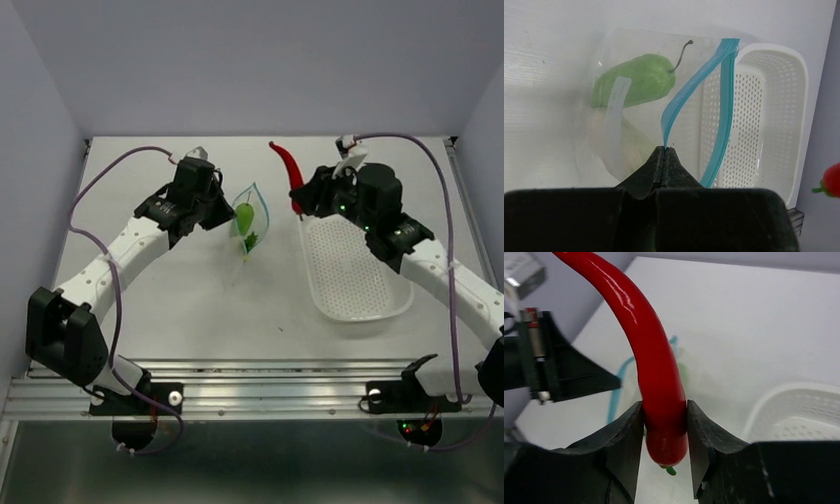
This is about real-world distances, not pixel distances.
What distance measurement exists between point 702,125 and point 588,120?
19.9 cm

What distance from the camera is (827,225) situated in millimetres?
644

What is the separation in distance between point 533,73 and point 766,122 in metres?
0.466

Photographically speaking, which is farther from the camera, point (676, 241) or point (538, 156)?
point (538, 156)

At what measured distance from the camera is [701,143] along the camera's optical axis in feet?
1.287

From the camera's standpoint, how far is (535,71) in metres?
0.248

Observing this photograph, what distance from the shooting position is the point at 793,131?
450mm

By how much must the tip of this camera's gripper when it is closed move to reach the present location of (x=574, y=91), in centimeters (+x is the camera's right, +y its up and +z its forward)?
(-12.7, 6.6, 12.4)

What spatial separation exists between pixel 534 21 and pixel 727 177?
0.430 metres

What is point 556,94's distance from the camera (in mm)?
263

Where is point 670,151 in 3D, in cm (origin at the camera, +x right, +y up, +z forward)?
(-0.2, -1.4, 13.2)

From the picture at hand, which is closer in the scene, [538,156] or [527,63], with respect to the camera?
[527,63]

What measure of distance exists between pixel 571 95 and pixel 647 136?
136 millimetres

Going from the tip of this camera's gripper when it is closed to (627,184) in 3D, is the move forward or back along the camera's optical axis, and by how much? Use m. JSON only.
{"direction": "back", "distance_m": 0.068}

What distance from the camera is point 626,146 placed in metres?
0.327

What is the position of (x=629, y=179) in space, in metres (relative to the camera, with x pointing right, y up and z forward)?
(-0.019, -0.022, 0.087)

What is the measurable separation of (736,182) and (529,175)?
1.329ft

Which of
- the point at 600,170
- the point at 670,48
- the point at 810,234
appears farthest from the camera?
the point at 810,234

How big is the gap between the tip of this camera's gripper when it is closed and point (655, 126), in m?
0.209

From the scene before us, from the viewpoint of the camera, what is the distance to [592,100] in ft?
0.944

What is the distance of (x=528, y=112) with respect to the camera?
0.251 meters

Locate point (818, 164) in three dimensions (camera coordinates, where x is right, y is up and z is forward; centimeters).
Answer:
(46.8, -11.3, 65.5)

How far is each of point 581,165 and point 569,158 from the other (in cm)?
2.0

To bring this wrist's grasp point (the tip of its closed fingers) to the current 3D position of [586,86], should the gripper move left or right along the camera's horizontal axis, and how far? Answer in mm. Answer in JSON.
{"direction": "left", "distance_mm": 113}

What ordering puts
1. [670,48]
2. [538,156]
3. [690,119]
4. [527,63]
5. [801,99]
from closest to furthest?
1. [527,63]
2. [538,156]
3. [670,48]
4. [690,119]
5. [801,99]

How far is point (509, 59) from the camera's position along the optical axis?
232mm
